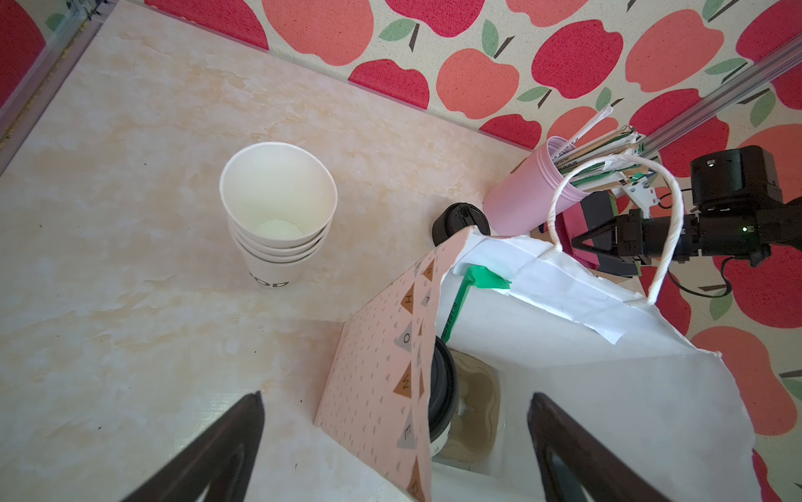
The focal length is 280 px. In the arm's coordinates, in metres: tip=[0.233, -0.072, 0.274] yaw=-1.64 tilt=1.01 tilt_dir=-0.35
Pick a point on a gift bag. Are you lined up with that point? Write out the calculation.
Gift bag: at (572, 339)
Going straight down, the gripper lands at: (298, 403)
Error right in the image ≈ 0.198 m
Error up in the image ≈ 0.046 m
Image right, in the arm's axes = (cos(yaw), sin(yaw)) = (cos(-1.64), sin(-1.64)) = (-0.069, -0.998)
Image up, in the arm's axes = (-sin(yaw), cos(yaw)) = (0.998, -0.069)
Move = error right × image right + error up × image up = 0.198 × (-0.069, -0.998) + 0.046 × (0.998, -0.069) = (0.032, -0.201) m
New position = tip + move = (0.233, -0.072) + (0.032, -0.201) = (0.265, -0.273) m
Distance to move = √(0.032² + (-0.201)²) = 0.204 m
Lined up (within 0.02 m)? 0.204 ≥ 0.02, so no
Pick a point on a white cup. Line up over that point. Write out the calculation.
White cup: at (277, 183)
Going straight down, the gripper lands at: (298, 403)
Error right in the image ≈ -0.060 m
Error up in the image ≈ 0.176 m
Image right, in the arm's axes = (cos(yaw), sin(yaw)) = (cos(-1.64), sin(-1.64)) = (-0.069, -0.998)
Image up, in the arm's axes = (-sin(yaw), cos(yaw)) = (0.998, -0.069)
Move = error right × image right + error up × image up = -0.060 × (-0.069, -0.998) + 0.176 × (0.998, -0.069) = (0.180, 0.048) m
New position = tip + move = (0.233, -0.072) + (0.180, 0.048) = (0.413, -0.024) m
Distance to move = √(0.180² + 0.048²) = 0.186 m
Lined up before moving (within 0.02 m)? 0.186 ≥ 0.02, so no
